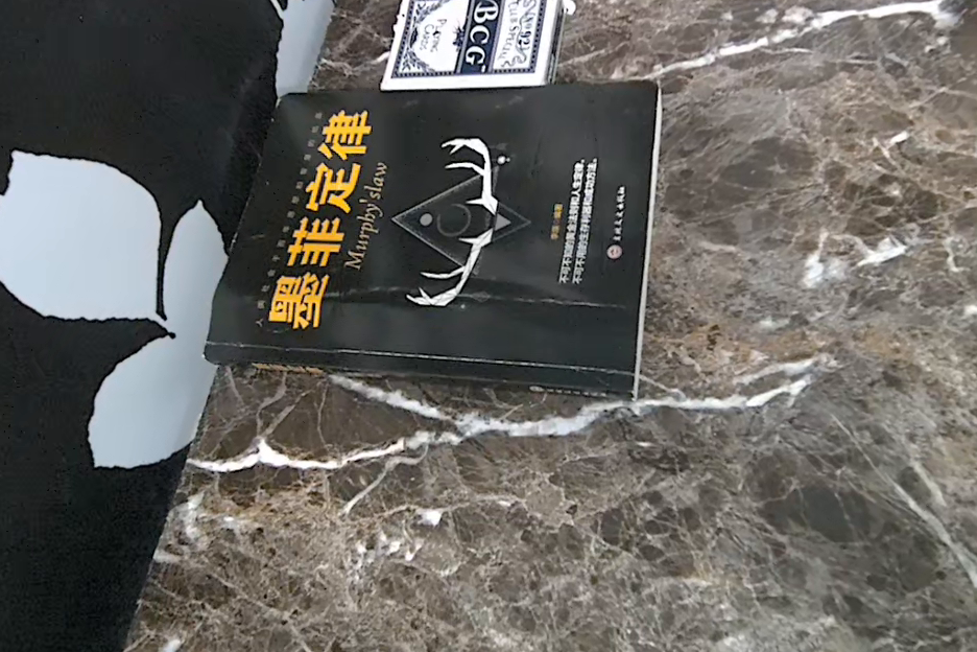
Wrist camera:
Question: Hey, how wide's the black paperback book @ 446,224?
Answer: 14.3 cm

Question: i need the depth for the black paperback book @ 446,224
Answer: 33.6 cm

